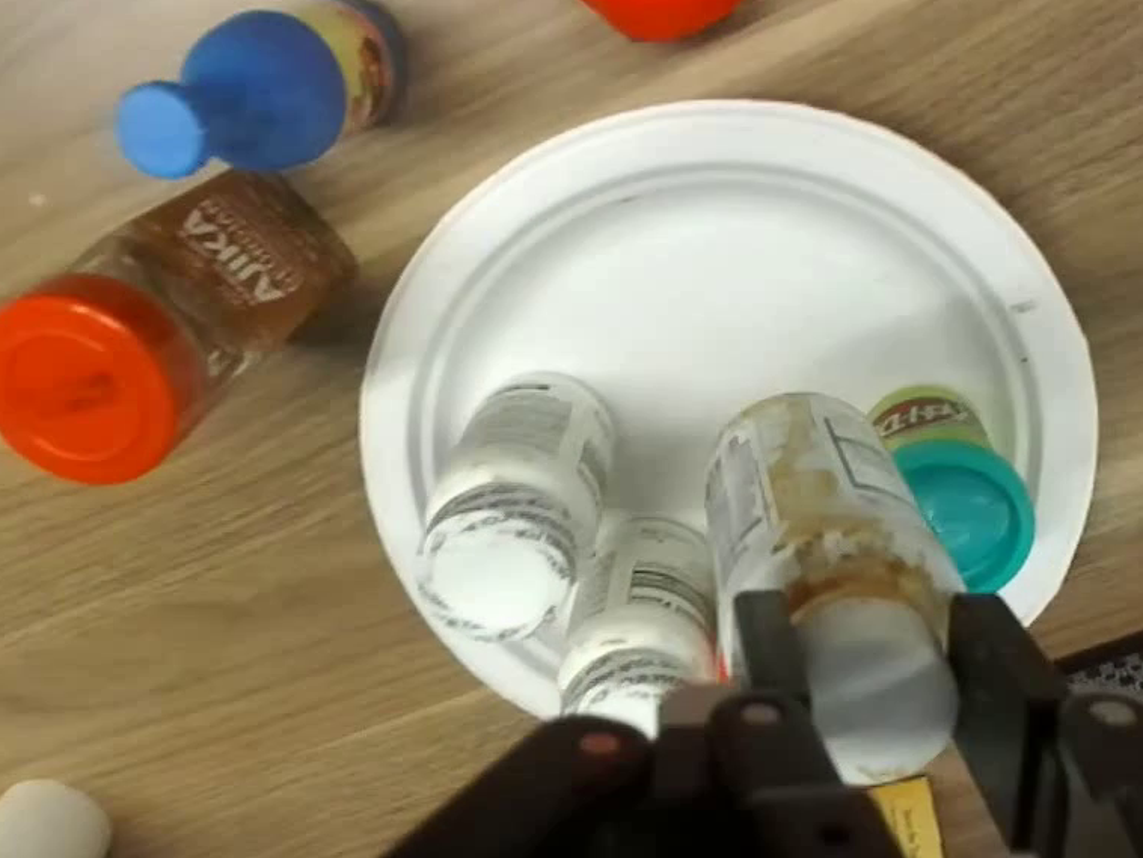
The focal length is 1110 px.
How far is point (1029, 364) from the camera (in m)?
0.310
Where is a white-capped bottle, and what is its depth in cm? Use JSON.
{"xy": [524, 480], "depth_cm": 28.4}
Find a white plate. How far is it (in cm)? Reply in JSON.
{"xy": [724, 254], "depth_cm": 31.5}
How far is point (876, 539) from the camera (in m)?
0.181
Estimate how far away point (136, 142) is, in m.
0.205
